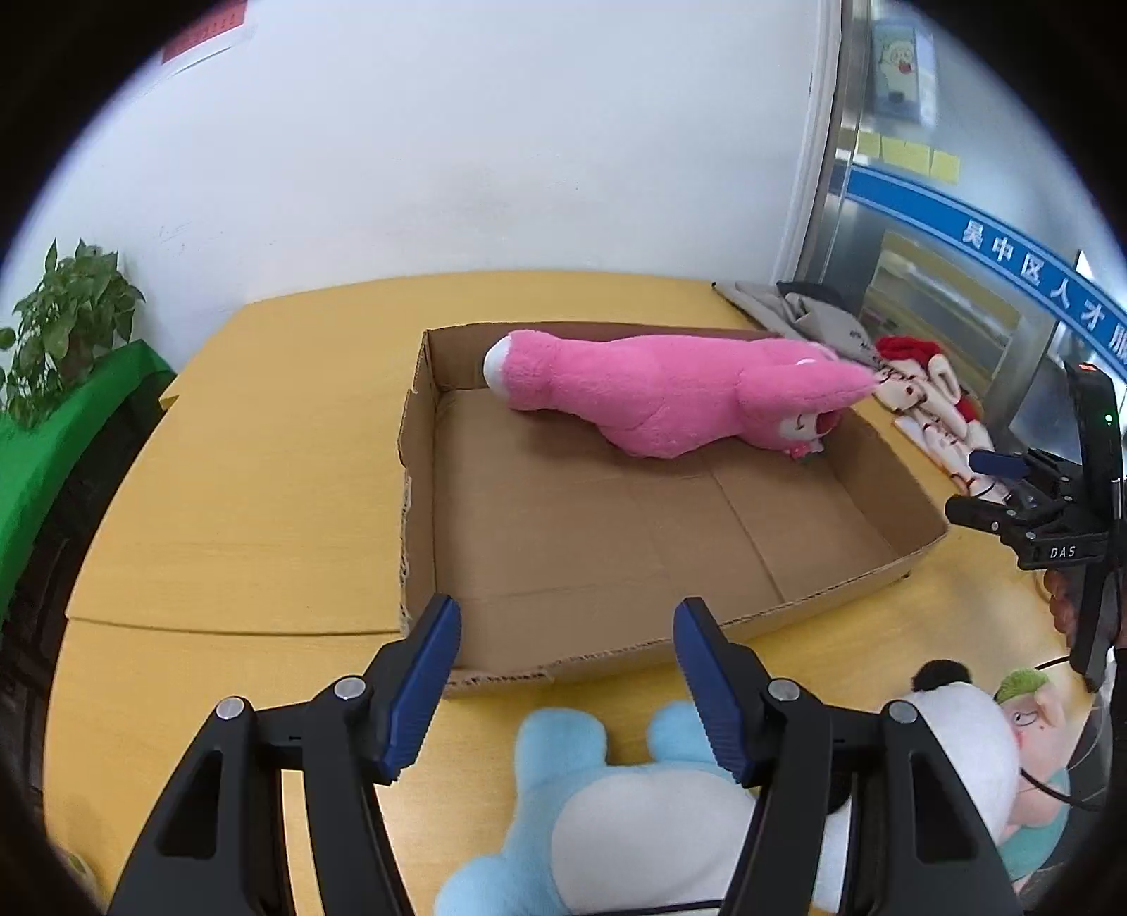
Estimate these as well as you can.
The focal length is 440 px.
the pink plush toy at (x=670, y=402) - width	12 centimeters
the cardboard box at (x=634, y=536) range from camera	36 centimeters
the pink plush toy at (x=670, y=402) camera depth	35 centimeters
